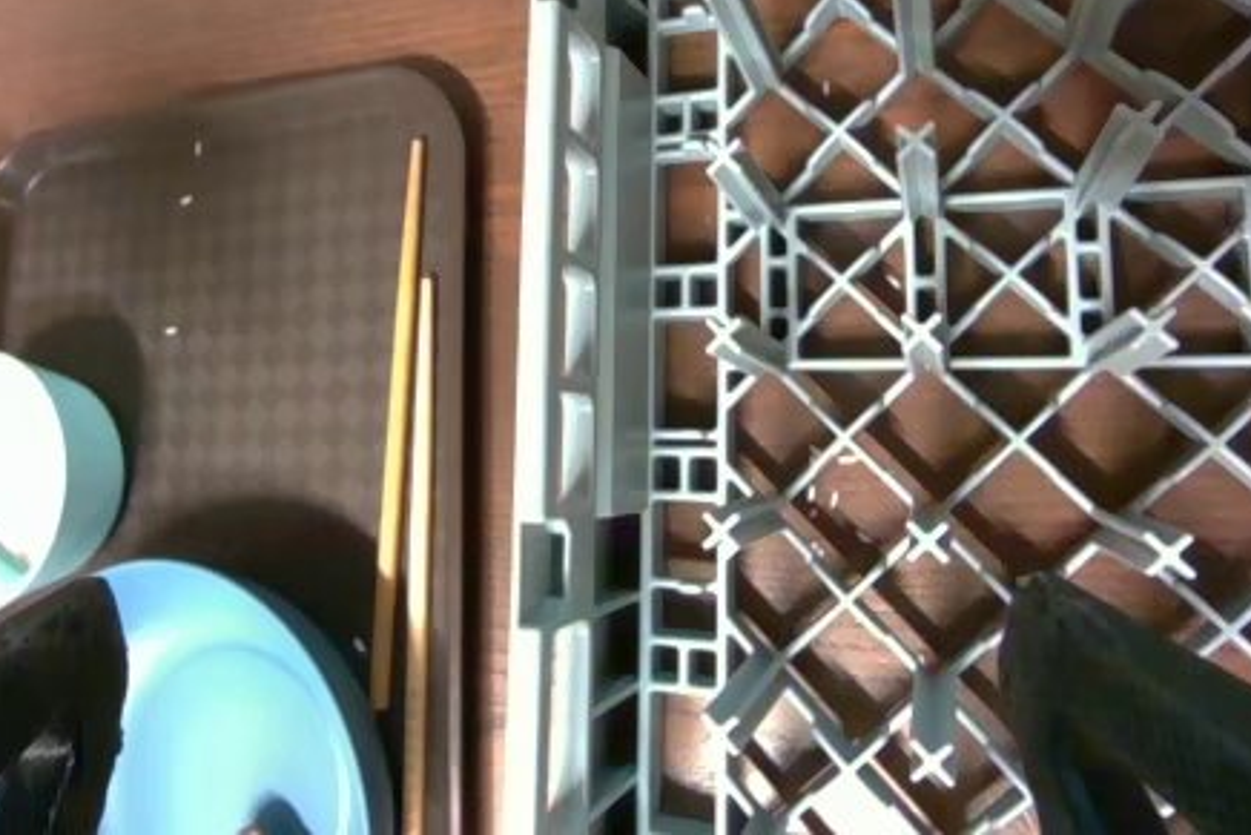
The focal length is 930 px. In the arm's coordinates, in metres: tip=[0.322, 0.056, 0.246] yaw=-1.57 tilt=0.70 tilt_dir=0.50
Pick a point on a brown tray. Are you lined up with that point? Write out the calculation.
Brown tray: at (182, 262)
Going straight down, the gripper lands at: (843, 530)
Gap right in the image ≈ -0.306 m
Gap up in the image ≈ 0.118 m
Image right, in the arm's axes = (cos(yaw), sin(yaw)) = (cos(-1.57), sin(-1.57)) = (0.001, -1.000)
Image up, in the arm's axes = (-sin(yaw), cos(yaw)) = (1.000, 0.001)
Move = gap right · image right + gap up · image up = -0.306 · (0.001, -1.000) + 0.118 · (1.000, 0.001) = (0.118, 0.306) m
New position = tip + move = (0.322, 0.056) + (0.118, 0.306) = (0.440, 0.362) m
Distance to move = √(0.118² + 0.306²) = 0.328 m
Lined up (within 0.02 m)? 0.328 ≥ 0.02, so no
